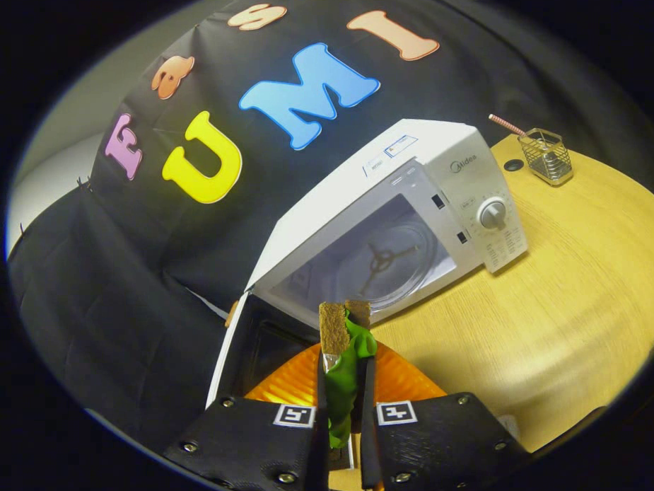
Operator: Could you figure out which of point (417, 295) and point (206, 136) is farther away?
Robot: point (206, 136)
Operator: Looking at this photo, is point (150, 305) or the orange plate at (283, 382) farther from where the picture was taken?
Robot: point (150, 305)
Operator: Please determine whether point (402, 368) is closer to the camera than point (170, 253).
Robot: yes
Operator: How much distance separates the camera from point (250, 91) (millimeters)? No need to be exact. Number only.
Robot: 524
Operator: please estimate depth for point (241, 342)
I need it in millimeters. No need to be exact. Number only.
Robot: 247
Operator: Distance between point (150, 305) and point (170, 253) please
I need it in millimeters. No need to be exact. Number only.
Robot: 279
